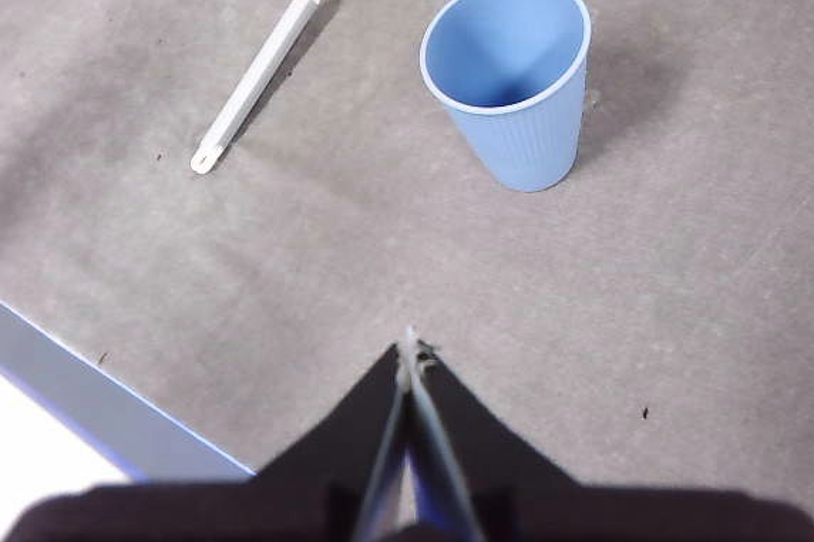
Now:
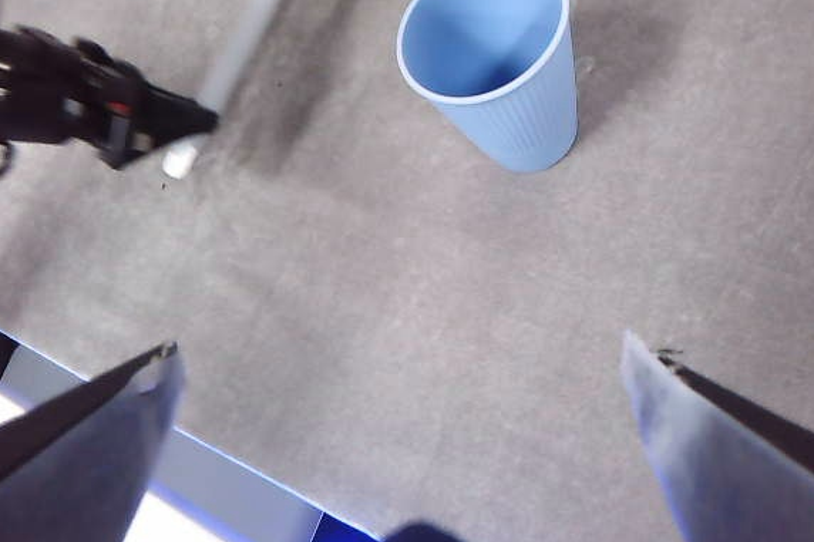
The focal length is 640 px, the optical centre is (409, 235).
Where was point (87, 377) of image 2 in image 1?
[53, 336]
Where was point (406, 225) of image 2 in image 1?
[399, 226]
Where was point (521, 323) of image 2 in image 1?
[500, 334]
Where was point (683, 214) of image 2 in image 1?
[667, 249]
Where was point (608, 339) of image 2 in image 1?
[582, 359]
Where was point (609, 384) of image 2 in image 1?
[578, 402]
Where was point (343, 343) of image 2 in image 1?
[322, 333]
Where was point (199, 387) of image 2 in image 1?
[171, 360]
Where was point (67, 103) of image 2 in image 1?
moved
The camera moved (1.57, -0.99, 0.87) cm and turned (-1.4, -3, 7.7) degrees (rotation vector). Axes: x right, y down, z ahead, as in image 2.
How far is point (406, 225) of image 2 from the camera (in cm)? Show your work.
Match in image 1: (399, 226)
Lens distortion: small
Without the rotation = (399, 226) rotated by (1.4, 3, -7.7) degrees = (430, 210)
Shift in x = 430 - 406 = 24 px
Pixels from centre = 430 - 409 = 21 px
Depth = (focal length × move right - pixels from centre × move ahead) / shift = (640 × 1.57 - 21 × 0.87) / 24 = (1004.8 - 18.27) / 24 = 986.53 / 24 = 41.1 cm
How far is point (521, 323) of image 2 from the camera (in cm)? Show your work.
Match in image 1: (500, 334)
Lens distortion: small
Without the rotation = (500, 334) rotated by (1.4, 3, -7.7) degrees = (546, 304)
Shift in x = 546 - 521 = 25 px
Pixels from centre = 546 - 409 = 137 px
Depth = (focal length × move right - pixels from centre × move ahead) / shift = (640 × 1.57 - 137 × 0.87) / 25 = (1004.8 - 119.19) / 25 = 885.61 / 25 = 35.4 cm
